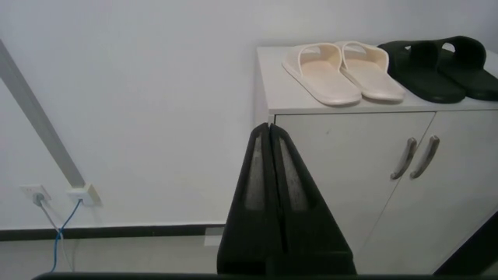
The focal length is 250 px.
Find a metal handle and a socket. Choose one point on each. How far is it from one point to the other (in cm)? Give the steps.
Metal handle: pixel (434, 140), depth ≈ 34.5 cm
Socket: pixel (85, 194), depth ≈ 67.7 cm
Offset in the image plane ≈ 70.8 cm
Depth offset = 67.7 - 34.5 = 33.2 cm
Straight-line distance = sqrt(offset in the image plane^2 + depth offset^2) = sqrt(70.8^2 + 33.2^2) = 78.2 cm
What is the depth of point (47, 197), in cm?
70.8
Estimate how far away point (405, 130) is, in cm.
33.7
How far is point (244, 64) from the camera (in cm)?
51.1
